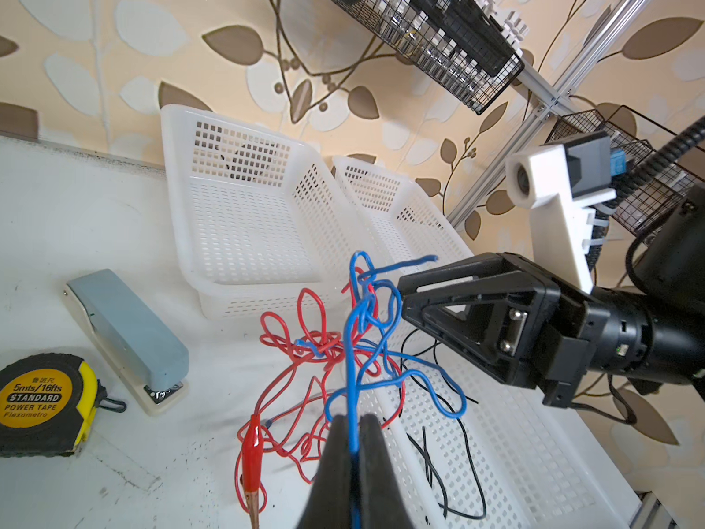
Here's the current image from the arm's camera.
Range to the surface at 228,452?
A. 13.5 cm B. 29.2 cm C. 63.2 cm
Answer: B
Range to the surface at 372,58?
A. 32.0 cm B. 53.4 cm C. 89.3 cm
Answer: B
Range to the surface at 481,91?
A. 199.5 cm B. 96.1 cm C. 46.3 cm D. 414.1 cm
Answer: C
